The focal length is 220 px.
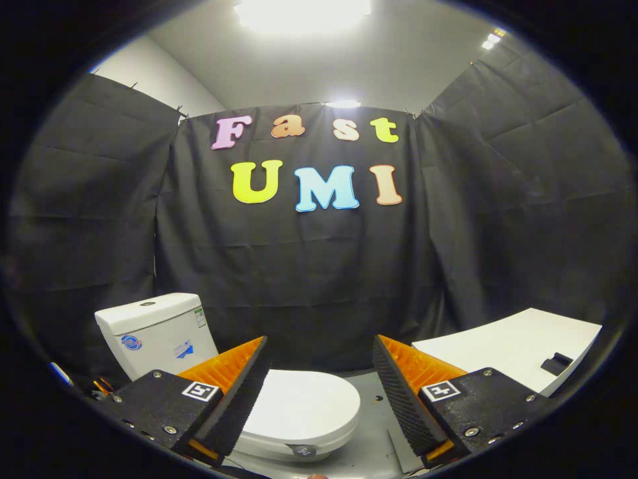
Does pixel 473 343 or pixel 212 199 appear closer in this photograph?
pixel 473 343

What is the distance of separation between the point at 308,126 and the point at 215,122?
74.6cm

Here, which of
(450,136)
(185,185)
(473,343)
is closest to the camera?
(473,343)

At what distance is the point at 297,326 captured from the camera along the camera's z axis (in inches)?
41.94

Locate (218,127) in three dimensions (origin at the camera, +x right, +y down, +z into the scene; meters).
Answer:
(-0.771, -0.981, 1.320)

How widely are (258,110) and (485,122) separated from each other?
1543 millimetres

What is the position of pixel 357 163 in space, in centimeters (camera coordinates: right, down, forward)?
(23.2, -54.4, 126.4)

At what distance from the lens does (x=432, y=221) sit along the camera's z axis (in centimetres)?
105.3

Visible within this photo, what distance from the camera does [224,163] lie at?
1.25 meters

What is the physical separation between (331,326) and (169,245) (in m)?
1.08

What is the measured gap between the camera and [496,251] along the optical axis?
25.84 inches

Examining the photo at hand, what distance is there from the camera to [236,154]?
1.27m

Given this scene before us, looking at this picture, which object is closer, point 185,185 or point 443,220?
point 443,220

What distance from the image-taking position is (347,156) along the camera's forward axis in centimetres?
127.5

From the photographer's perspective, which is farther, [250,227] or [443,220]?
[250,227]

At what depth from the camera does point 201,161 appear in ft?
4.04

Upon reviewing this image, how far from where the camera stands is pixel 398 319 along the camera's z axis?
1105 mm

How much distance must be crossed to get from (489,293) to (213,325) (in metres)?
1.40

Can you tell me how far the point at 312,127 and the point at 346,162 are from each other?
41.5cm

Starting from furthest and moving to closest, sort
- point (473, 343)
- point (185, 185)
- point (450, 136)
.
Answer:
point (185, 185) > point (450, 136) > point (473, 343)

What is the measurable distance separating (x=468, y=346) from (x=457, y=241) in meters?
0.71

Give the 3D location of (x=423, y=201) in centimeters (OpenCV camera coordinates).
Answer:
(61.3, -26.0, 116.5)

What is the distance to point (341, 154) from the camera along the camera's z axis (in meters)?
1.28
